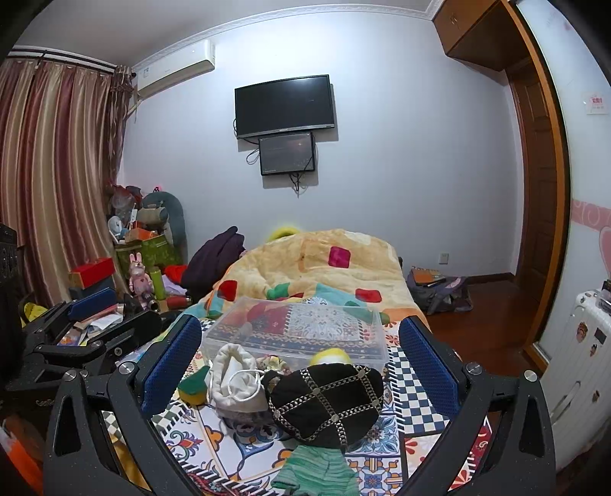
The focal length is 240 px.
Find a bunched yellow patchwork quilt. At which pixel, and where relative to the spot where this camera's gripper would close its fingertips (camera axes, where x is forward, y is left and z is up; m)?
[317, 263], offset (0.779, -0.072, -0.002)

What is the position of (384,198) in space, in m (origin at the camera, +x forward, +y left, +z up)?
(1.609, -0.628, 0.402)

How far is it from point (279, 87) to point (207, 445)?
6.159 feet

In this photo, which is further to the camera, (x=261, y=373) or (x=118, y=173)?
(x=118, y=173)

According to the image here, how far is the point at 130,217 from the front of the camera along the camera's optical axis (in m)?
1.641

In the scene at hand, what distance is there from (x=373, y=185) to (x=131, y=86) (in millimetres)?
2567

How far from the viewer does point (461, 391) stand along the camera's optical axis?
55 mm

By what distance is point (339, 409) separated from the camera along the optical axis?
207 mm

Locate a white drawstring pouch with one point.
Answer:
[235, 378]

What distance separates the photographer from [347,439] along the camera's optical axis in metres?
0.184

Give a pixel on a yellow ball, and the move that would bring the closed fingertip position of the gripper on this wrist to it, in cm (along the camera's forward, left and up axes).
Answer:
(330, 357), offset (10.0, -3.3, -7.2)

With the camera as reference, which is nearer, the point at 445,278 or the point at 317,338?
the point at 317,338

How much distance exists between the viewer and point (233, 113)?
1.570 metres

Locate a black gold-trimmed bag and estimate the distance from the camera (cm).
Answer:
(328, 401), 20.6 cm

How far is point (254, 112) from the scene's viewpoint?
1485 mm

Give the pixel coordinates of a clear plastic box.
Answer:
(376, 345)

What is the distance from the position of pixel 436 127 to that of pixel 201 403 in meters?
1.999

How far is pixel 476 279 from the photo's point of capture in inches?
64.89

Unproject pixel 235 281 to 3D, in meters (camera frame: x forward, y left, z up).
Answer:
(0.885, 0.241, -0.109)

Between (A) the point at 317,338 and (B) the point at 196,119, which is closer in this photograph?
(A) the point at 317,338

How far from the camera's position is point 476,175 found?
55.97 inches

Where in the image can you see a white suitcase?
(581, 363)

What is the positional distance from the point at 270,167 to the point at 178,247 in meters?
1.027
